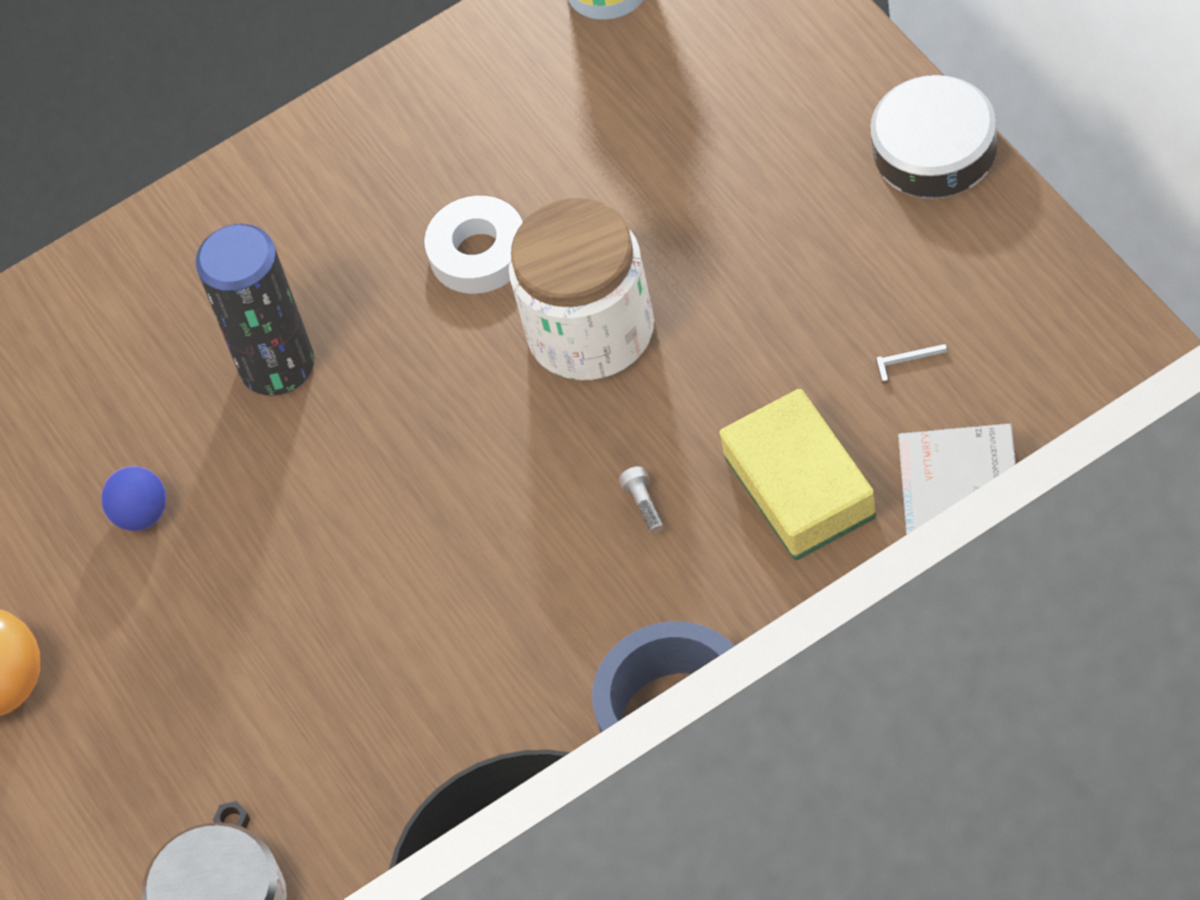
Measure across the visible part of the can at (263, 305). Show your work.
True span: about 5.3 cm
Edge pixels: (218, 323), (292, 295)
Span in pixels = sqrt((292 - 218)^2 + (323 - 295)^2) = 79 px
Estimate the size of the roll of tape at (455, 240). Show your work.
True span: about 6.0 cm
Edge pixels: (426, 235), (509, 251)
Span in pixels = sqrt((509 - 426)^2 + (251 - 235)^2) = 85 px
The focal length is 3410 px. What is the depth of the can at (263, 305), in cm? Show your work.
Depth = focal length * true span / span in pixels = 3410 * 5.3 / 79 = 228.8 cm
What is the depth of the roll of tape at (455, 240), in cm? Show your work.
Depth = focal length * true span / span in pixels = 3410 * 6.0 / 85 = 240.7 cm
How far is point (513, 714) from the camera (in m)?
2.16
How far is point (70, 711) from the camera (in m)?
2.21
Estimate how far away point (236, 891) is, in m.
2.08
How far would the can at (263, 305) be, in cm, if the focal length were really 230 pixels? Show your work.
Depth = focal length * true span / span in pixels = 230 * 5.3 / 79 = 15.4 cm
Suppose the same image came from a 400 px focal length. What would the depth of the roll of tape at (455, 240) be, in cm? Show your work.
Depth = focal length * true span / span in pixels = 400 * 6.0 / 85 = 28.2 cm
